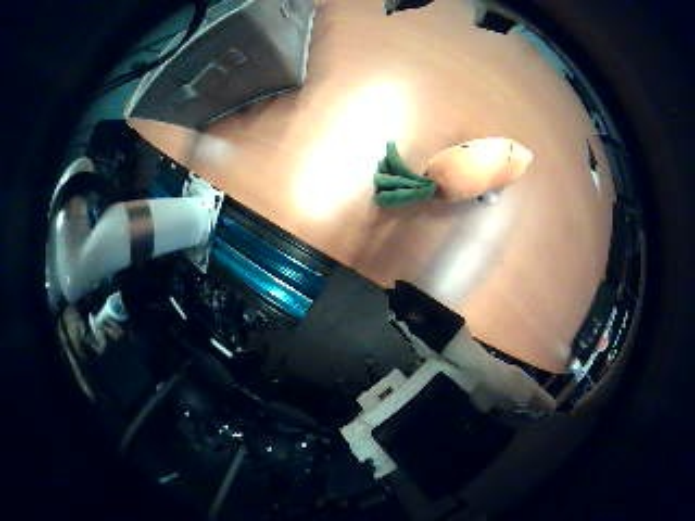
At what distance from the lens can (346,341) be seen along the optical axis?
1283mm

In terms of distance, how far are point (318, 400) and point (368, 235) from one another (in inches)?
89.83

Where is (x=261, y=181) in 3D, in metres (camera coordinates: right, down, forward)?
(-0.121, -0.106, 0.203)

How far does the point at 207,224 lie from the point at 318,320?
115.4cm

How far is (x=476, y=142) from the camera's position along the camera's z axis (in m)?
0.12

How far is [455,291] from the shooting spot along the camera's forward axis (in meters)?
0.22

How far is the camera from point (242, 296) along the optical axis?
302 millimetres

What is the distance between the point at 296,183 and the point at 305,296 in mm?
197

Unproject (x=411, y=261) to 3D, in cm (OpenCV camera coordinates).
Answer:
(9.0, 0.9, 21.3)

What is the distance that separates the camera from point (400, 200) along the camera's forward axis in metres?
0.16

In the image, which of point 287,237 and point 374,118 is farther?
point 287,237

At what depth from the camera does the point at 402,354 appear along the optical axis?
1289 mm

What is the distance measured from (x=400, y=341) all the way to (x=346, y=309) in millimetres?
576

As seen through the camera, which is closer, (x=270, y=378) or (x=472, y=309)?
(x=472, y=309)

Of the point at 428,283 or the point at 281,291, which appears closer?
the point at 428,283

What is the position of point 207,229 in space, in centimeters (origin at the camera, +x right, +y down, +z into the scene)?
(-27.4, -5.2, 25.6)

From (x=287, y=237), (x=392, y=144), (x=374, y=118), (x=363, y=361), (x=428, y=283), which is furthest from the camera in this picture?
(x=363, y=361)

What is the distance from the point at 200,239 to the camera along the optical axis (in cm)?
26.1

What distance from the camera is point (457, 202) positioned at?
182 millimetres

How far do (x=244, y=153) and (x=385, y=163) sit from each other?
20.7 centimetres

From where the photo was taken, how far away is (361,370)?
136.4 centimetres

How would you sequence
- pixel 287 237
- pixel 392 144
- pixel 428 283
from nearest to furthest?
1. pixel 392 144
2. pixel 428 283
3. pixel 287 237

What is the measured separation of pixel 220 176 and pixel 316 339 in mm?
1398
